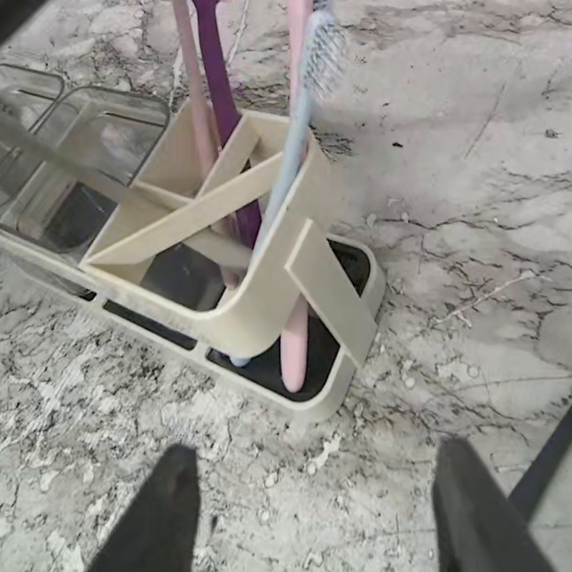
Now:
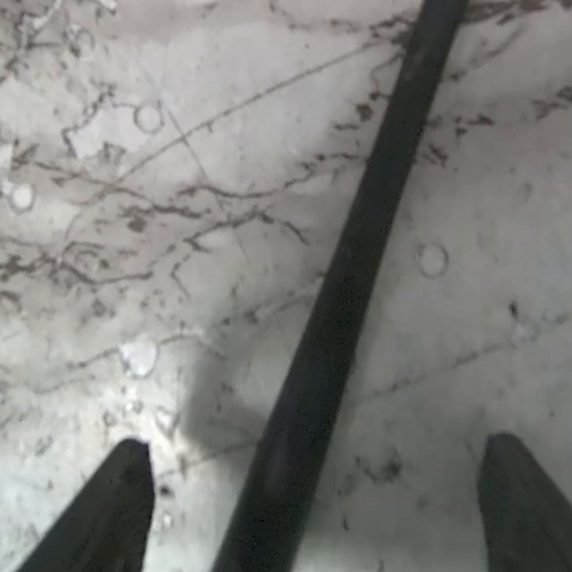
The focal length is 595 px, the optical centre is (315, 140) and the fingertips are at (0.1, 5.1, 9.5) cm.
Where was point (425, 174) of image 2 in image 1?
out of view
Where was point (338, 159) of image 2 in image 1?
[549, 416]
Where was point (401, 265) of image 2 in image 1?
[568, 470]
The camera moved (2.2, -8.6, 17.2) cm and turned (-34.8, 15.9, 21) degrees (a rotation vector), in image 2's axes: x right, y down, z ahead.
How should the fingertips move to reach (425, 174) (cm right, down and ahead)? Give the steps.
Match in image 1: out of view, so can't triangulate
Depth ≈ 9.7 cm
Right of the camera = (x - centre x) × depth / focal length = (425 - 315) × 9.7 / 595 = 1.8 cm
Down from the camera = (y - centre y) × depth / focal length = (174 - 140) × 9.7 / 595 = 0.6 cm
Offset = (right, down, depth) - fingertips = (1.8, 0.6, 9.7) - (0.1, 5.1, 9.5) = (1.7, -4.5, 0.2) cm
Would the fingertips close on that exact spot? no
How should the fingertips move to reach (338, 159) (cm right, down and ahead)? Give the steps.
Match in image 1: (549, 416)
Lens distortion: small, but non-square pixels can throw off triangulation
Depth ≈ 10.0 cm
Right of the camera = (x - centre x) × depth / focal length = (338 - 315) × 10.0 / 595 = 0.4 cm
Down from the camera = (y - centre y) × depth / focal length = (159 - 140) × 10.0 / 595 = 0.3 cm
Offset = (right, down, depth) - fingertips = (0.4, 0.3, 10.0) - (0.1, 5.1, 9.5) = (0.3, -4.8, 0.5) cm
Would the fingertips close on that exact spot? no
